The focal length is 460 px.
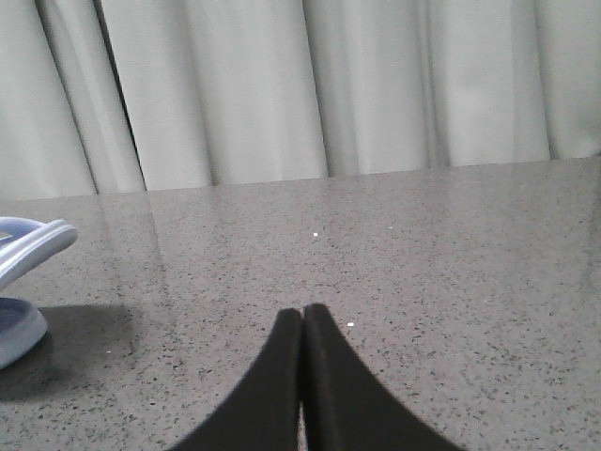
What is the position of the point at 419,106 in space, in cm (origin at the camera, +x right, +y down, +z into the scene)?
(15.2, -14.3, 60.7)

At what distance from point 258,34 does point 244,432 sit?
1.904 feet

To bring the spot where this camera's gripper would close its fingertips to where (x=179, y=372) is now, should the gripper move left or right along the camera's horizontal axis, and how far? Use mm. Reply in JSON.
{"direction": "left", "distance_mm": 73}

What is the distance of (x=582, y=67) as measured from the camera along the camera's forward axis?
58.2cm

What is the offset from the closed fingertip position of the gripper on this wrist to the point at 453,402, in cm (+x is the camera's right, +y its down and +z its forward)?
(7.2, 5.9, 10.9)

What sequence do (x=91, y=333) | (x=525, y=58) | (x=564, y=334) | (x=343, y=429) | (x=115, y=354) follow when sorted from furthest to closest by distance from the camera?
1. (x=525, y=58)
2. (x=91, y=333)
3. (x=115, y=354)
4. (x=564, y=334)
5. (x=343, y=429)

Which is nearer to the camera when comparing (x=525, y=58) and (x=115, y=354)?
(x=115, y=354)

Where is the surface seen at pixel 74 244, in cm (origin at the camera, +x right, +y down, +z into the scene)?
(-24.2, 3.1, 48.8)

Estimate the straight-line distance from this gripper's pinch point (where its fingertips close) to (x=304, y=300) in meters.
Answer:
0.216

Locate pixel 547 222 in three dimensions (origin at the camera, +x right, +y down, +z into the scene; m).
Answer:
(0.217, 0.006, 0.415)

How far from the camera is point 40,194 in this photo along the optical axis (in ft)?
2.253

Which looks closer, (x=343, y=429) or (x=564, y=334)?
(x=343, y=429)

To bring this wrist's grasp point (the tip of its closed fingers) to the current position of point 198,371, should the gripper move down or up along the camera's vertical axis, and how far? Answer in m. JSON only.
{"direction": "down", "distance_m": 0.058}

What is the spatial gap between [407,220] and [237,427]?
40.4 centimetres

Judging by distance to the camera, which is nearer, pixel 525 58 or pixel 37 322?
pixel 37 322

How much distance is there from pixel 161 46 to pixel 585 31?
1.735 feet

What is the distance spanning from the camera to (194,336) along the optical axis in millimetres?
302

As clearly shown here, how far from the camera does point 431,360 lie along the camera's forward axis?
10.10 inches

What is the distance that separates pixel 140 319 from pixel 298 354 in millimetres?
271

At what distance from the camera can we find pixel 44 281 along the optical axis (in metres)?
0.408

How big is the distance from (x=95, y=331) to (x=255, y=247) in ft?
0.511

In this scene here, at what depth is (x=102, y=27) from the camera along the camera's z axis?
607 millimetres

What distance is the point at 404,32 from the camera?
22.63 inches

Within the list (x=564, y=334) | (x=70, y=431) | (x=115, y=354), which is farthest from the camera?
(x=115, y=354)

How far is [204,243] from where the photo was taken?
0.451m

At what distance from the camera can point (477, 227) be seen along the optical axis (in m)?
0.419

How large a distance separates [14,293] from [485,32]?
0.574 m
